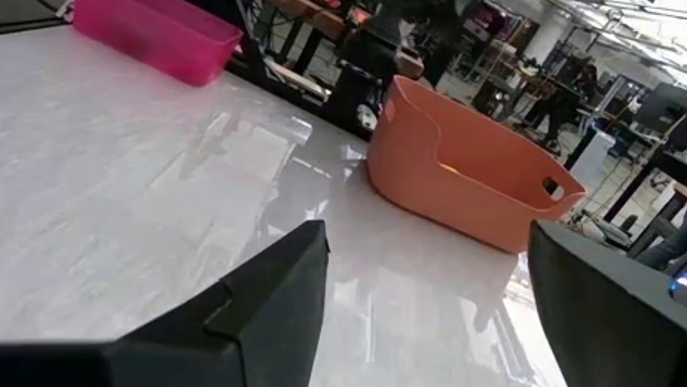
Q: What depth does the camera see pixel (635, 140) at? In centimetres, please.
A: The depth is 357.6cm.
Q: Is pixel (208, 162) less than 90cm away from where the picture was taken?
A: yep
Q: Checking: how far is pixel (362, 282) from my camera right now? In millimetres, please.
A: Somewhere near 415mm.
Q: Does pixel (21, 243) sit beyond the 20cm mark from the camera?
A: yep
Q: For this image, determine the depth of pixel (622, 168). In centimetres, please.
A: The depth is 362.1cm.
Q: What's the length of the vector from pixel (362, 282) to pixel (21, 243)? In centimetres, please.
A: It comes to 24.1cm.
